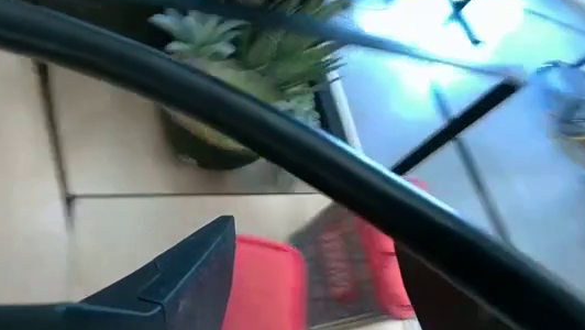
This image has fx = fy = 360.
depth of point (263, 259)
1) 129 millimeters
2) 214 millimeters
1
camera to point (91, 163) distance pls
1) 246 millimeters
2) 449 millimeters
1
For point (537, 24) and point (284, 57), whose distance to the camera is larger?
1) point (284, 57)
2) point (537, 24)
2
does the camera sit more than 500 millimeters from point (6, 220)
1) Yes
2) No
2
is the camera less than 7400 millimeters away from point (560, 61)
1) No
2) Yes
2
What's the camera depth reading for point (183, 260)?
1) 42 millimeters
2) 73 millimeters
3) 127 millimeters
2
